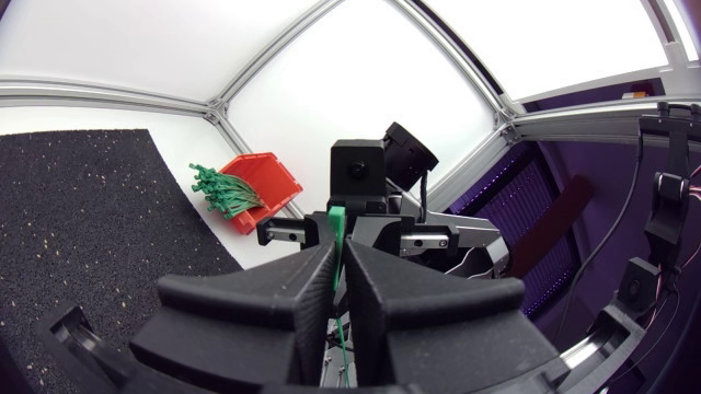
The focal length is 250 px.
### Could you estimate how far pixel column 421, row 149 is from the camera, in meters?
0.25 m

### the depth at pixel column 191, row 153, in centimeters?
56 cm

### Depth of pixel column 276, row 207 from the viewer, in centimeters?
51 cm

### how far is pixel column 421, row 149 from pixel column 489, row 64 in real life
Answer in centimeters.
59 cm

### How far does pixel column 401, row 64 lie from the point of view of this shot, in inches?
28 in

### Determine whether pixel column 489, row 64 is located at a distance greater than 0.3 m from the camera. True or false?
True

